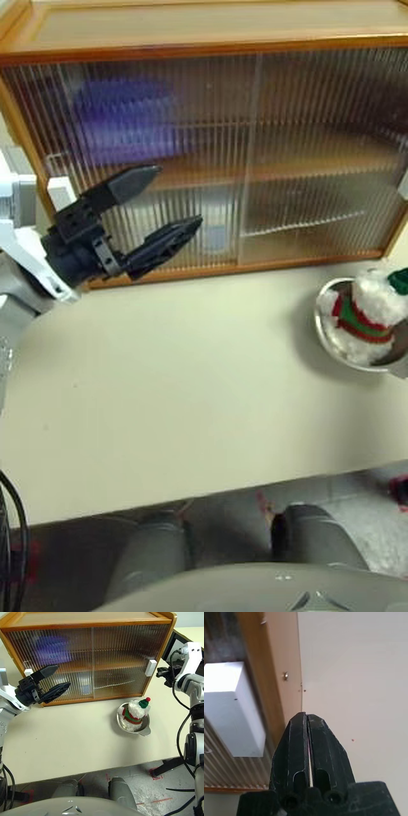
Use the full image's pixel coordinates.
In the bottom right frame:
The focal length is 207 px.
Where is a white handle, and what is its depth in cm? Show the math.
Position in the image: (230, 708)
Edge pixels: (207, 718), (255, 703)
Size in pixels = sqrt((255 - 207)^2 + (718 - 703)^2) = 50 px
Actual size ≈ 2.1 cm
Depth = focal length * actual size / size in pixels = 207 * 2.1 / 50 = 8.7 cm
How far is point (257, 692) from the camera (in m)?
0.088
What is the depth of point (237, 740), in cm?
9.7
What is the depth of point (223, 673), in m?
0.078
